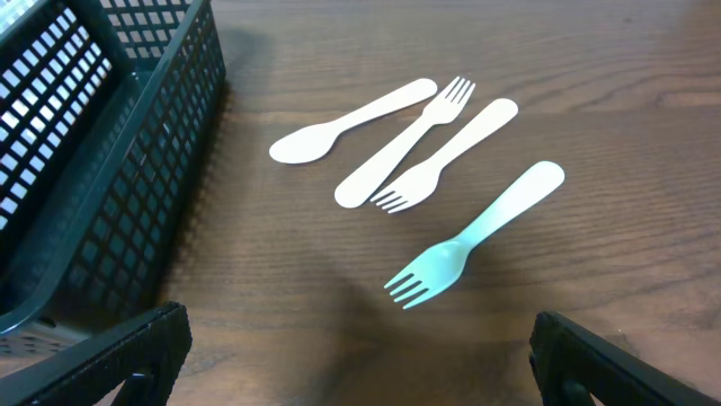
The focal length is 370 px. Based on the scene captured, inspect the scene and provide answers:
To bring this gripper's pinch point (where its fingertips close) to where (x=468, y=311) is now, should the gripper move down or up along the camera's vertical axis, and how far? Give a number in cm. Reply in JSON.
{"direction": "down", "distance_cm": 2.8}

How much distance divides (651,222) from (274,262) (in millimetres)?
247

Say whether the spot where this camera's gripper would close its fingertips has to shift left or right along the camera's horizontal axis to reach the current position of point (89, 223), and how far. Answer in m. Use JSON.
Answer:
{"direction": "left", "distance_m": 0.112}

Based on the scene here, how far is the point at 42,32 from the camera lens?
0.269 meters

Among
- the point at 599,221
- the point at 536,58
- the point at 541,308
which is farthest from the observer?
the point at 536,58

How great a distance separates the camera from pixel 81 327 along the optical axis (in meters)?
0.151

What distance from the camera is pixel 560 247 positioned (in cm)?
23.0

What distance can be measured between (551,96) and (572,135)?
50mm

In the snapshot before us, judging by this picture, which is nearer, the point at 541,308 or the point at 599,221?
the point at 541,308

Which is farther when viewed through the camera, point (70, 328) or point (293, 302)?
point (293, 302)

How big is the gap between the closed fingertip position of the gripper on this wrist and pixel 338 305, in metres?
0.122

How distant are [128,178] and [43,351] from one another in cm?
8.4

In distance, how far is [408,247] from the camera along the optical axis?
0.234 m

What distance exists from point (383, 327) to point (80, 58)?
32.5cm

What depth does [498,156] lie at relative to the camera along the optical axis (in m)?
0.278

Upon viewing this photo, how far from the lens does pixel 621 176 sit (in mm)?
262

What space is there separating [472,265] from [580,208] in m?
0.091

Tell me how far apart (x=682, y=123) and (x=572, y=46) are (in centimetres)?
12.5

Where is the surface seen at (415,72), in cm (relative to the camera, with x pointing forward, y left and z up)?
(34.6, -5.5, 12.2)

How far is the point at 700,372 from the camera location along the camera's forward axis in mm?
185

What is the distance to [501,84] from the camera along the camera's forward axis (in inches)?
13.05

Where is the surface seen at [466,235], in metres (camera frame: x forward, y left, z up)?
(0.238, -0.071, -0.022)

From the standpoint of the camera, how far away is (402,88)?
0.331m

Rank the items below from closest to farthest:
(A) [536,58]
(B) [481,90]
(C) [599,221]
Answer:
1. (C) [599,221]
2. (B) [481,90]
3. (A) [536,58]

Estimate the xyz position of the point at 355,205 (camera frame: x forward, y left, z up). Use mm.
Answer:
(256, 1, -3)

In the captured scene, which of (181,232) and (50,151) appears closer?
(181,232)

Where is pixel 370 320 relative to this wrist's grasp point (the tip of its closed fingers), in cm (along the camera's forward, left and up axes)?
(11.3, -0.8, -3.3)
